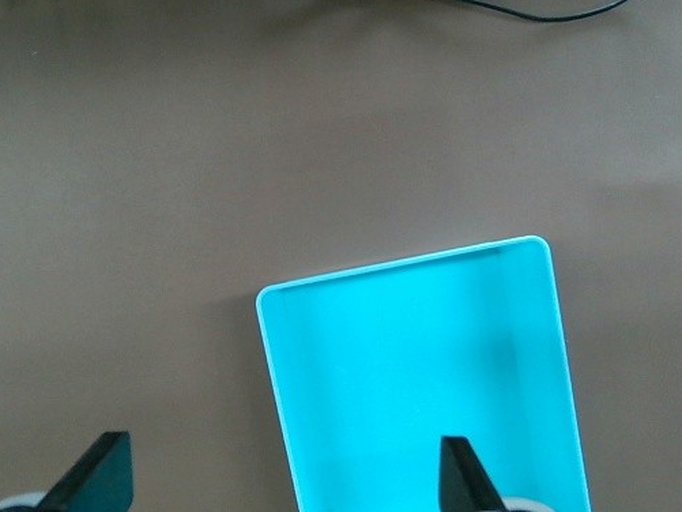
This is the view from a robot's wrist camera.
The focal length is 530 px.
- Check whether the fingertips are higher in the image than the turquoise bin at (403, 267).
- no
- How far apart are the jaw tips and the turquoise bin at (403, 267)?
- 37.1 cm
